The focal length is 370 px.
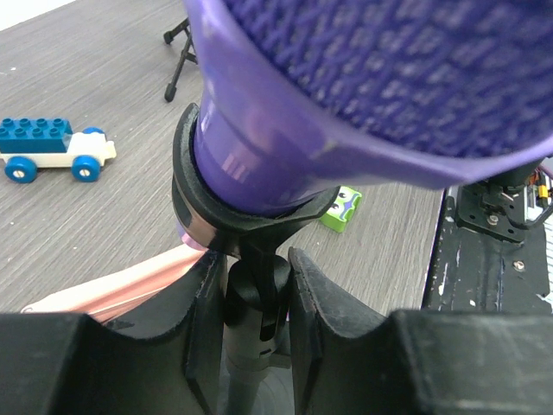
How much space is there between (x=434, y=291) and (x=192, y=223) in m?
0.305

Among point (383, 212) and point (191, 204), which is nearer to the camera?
point (191, 204)

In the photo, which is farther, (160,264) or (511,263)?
(511,263)

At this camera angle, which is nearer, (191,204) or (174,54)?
(191,204)

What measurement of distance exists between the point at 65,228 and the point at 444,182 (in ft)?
1.193

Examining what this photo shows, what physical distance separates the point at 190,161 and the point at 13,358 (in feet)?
0.237

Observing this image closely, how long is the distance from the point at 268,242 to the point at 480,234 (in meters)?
0.375

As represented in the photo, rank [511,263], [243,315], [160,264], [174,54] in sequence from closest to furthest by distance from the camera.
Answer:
1. [243,315]
2. [160,264]
3. [511,263]
4. [174,54]

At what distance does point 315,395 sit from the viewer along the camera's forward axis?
0.067 metres

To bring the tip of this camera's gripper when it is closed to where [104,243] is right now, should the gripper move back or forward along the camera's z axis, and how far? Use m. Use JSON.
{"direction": "forward", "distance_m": 0.190}

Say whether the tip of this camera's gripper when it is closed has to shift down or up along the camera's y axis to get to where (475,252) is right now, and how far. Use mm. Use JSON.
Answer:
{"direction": "down", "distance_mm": 27}

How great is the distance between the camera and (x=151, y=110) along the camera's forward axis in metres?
0.483

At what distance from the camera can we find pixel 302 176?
0.073m

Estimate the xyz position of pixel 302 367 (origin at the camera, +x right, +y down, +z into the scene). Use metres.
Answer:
(0.006, 0.037, 0.087)

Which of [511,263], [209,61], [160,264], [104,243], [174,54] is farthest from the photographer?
[174,54]

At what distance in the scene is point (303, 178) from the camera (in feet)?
0.242

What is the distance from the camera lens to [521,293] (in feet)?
1.170

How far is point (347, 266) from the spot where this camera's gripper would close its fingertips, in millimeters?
224

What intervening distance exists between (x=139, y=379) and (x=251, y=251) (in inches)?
2.23

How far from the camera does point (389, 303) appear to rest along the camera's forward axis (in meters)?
0.337

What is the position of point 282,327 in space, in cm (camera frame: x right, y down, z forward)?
(0.2, 4.0, 12.5)

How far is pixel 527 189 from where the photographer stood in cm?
46.7

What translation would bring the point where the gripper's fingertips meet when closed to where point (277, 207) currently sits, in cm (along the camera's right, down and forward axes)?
(0.9, -1.9, -5.6)

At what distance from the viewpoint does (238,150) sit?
0.251 feet

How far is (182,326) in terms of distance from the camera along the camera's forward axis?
0.071m

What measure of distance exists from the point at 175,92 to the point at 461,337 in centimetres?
53.8

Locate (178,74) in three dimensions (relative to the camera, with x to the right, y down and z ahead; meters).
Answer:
(-0.133, -0.180, 0.500)
